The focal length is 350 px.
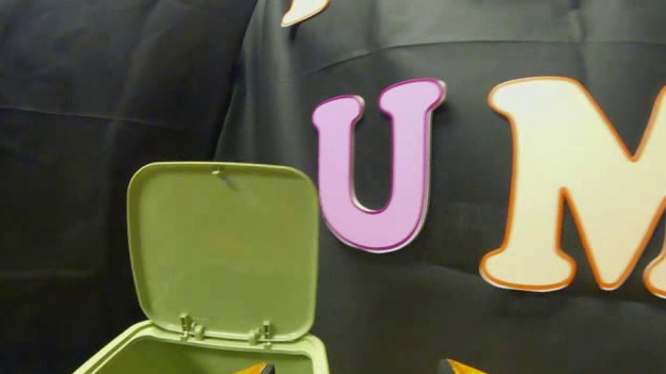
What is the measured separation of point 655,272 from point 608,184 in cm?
13.1

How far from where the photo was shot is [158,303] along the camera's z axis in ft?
0.952

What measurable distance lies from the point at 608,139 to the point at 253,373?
0.443 metres

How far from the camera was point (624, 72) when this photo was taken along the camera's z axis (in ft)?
1.022

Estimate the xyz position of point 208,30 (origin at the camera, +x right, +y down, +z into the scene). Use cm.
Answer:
(-33.7, -49.6, 82.8)

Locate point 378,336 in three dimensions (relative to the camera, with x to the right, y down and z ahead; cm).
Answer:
(7.6, 28.6, 54.4)

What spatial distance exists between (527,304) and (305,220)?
31.1 centimetres

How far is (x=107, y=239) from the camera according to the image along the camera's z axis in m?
0.741

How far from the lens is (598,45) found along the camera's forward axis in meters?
0.339

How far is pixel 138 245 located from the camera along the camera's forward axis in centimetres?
28.3

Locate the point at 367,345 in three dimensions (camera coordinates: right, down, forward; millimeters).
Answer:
(60, 315, 558)

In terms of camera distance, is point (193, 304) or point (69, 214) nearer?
point (193, 304)

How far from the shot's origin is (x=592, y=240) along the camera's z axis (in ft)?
1.062

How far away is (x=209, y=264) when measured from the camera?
292 mm

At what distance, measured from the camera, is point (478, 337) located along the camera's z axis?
41.6 cm

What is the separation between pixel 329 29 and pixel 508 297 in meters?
0.658

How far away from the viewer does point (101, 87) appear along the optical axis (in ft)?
2.472

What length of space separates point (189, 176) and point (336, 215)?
368 mm

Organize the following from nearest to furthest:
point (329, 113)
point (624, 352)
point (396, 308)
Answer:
point (624, 352) → point (396, 308) → point (329, 113)

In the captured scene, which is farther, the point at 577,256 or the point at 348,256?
the point at 348,256

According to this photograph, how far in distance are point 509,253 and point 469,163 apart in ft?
0.491

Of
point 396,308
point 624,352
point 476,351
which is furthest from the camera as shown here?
point 396,308
